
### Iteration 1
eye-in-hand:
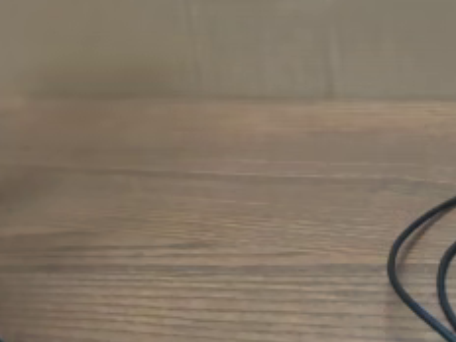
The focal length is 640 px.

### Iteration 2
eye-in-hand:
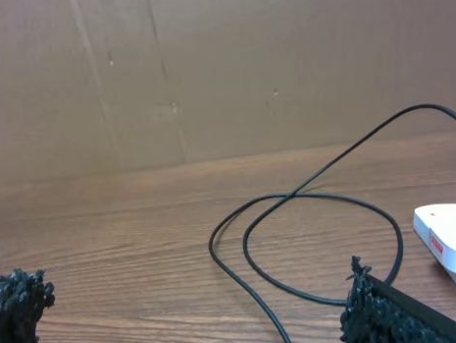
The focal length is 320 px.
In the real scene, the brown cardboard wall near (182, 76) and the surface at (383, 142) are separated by 379 mm, point to point.
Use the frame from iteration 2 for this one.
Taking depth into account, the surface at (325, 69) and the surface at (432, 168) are 226 mm apart.
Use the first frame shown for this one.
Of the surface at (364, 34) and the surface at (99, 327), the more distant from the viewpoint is the surface at (364, 34).
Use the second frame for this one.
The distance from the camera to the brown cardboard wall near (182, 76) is 584 mm.
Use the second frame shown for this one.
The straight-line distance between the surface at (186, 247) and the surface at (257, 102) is 310 mm.
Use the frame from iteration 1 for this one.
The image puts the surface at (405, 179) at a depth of 492 mm.
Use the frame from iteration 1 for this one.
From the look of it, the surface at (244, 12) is 648 mm from the camera.
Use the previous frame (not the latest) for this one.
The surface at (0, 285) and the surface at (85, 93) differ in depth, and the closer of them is the surface at (0, 285).
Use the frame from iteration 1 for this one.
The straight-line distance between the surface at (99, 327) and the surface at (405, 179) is 249 mm.
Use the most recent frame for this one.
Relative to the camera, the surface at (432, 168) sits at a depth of 485 mm.
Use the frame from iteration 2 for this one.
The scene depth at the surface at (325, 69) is 562 mm.
